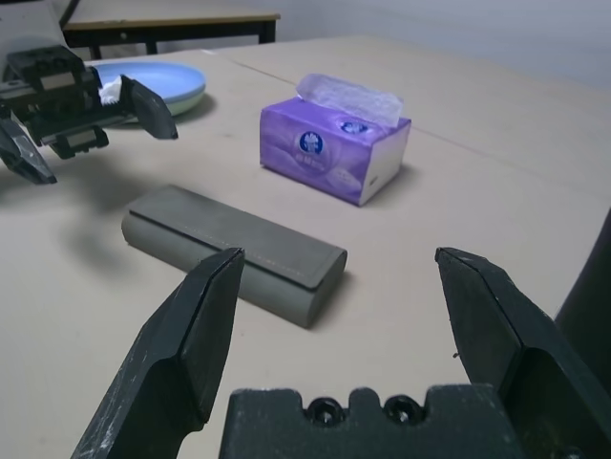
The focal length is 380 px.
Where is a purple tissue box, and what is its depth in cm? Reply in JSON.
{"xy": [345, 155], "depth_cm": 32.5}
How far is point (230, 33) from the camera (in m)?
1.330
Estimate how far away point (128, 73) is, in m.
0.566
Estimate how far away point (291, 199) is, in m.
0.344
